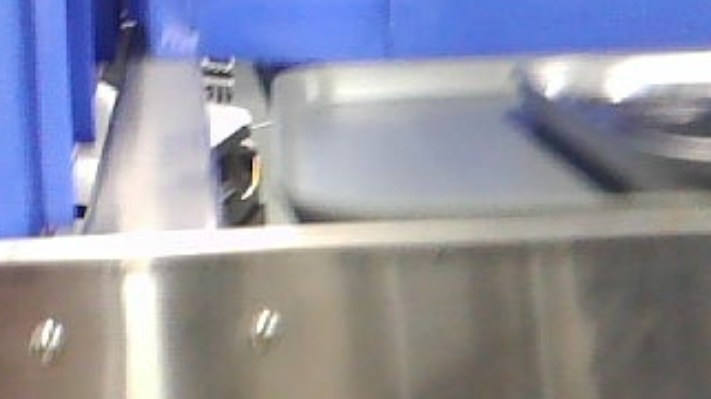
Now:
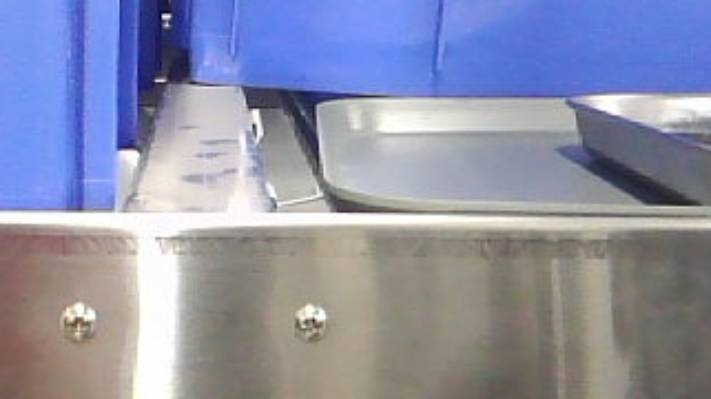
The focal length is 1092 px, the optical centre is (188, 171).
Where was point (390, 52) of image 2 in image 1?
[345, 19]
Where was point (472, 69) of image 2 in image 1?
[425, 31]
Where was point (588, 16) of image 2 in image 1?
out of view
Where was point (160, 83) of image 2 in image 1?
[121, 65]
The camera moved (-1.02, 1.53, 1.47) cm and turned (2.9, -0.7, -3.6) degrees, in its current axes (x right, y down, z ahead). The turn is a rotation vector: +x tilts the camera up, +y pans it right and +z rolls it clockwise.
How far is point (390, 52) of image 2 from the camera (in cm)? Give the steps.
In image 1: (345, 19)
Lens distortion: small
With the camera's turn undone = (345, 19) rotated by (-2.9, 0.7, 3.6) degrees = (365, 85)
Shift in y = 85 - 52 = 33 px
Pixels from centre = 85 - 171 = -86 px
Depth = (focal length · move down - pixels from centre · move ahead) / shift = (1092 · 1.53 - (-86) · 1.47) / 33 = (1670.76 - (-126.42)) / 33 = 1797.18 / 33 = 54.5 cm
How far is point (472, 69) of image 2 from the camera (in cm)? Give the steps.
In image 1: (425, 31)
Lens distortion: small
With the camera's turn undone = (425, 31) rotated by (-2.9, 0.7, 3.6) degrees = (444, 102)
Shift in y = 102 - 69 = 33 px
Pixels from centre = 102 - 171 = -69 px
Depth = (focal length · move down - pixels from centre · move ahead) / shift = (1092 · 1.53 - (-69) · 1.47) / 33 = (1670.76 - (-101.43)) / 33 = 1772.19 / 33 = 53.7 cm
